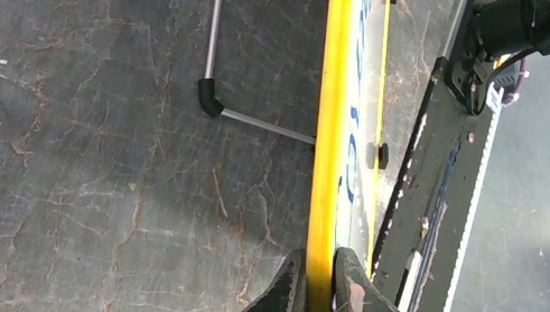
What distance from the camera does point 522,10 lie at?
0.50 meters

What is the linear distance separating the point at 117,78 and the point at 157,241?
0.326ft

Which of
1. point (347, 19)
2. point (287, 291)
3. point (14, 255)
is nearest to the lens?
point (287, 291)

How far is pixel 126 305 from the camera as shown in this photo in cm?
28.4

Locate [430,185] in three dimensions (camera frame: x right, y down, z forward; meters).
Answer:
(0.159, 0.030, 0.479)

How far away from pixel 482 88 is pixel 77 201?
1.489 feet

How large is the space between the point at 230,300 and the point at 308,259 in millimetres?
220

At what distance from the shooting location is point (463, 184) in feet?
1.69

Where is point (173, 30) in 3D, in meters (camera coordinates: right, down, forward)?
(-0.064, -0.079, 0.325)

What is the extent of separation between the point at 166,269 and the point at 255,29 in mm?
182

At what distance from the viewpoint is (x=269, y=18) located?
0.38 metres

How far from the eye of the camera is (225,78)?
1.130ft

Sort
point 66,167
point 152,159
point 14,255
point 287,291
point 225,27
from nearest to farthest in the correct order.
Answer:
point 287,291, point 14,255, point 66,167, point 152,159, point 225,27

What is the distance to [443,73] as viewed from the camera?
511 millimetres

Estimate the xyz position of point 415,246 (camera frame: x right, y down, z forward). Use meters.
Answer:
(0.136, 0.087, 0.453)

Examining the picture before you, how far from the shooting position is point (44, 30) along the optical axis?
0.28 meters

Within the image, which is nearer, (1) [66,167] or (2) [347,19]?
(2) [347,19]

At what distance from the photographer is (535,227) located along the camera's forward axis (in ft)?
2.04

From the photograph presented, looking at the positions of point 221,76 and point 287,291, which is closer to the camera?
point 287,291

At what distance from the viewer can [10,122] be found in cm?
26.3

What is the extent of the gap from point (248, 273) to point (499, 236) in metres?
0.36

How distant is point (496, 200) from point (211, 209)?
0.39 metres

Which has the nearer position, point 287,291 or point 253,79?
point 287,291
